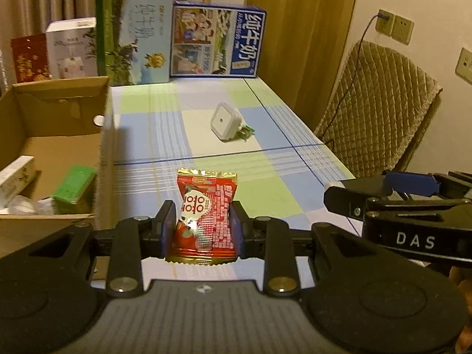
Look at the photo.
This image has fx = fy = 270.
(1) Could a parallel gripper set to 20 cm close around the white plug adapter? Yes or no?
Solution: yes
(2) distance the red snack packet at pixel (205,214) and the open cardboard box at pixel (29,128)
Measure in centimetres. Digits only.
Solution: 52.0
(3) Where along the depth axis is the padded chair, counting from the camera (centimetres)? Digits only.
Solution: 83.7
